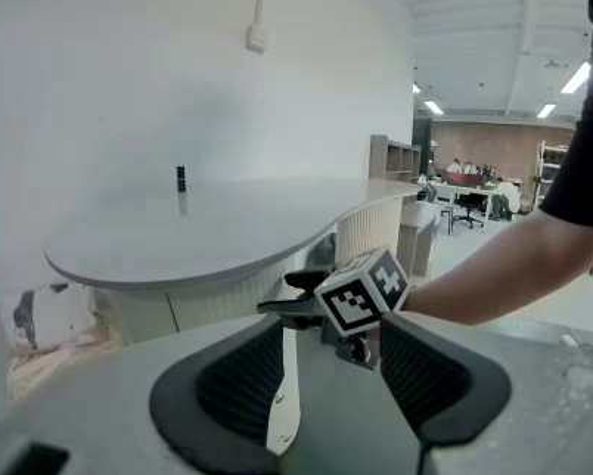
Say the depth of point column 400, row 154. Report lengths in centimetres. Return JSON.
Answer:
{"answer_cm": 158.4}
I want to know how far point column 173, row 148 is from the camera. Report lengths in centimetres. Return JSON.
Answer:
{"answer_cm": 66.0}
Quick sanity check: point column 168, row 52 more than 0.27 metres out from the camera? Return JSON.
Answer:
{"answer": true}
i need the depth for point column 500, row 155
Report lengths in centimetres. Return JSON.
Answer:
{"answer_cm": 352.6}
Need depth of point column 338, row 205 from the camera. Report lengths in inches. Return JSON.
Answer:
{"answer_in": 18.0}
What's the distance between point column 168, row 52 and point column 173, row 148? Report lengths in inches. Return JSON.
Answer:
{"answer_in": 12.4}
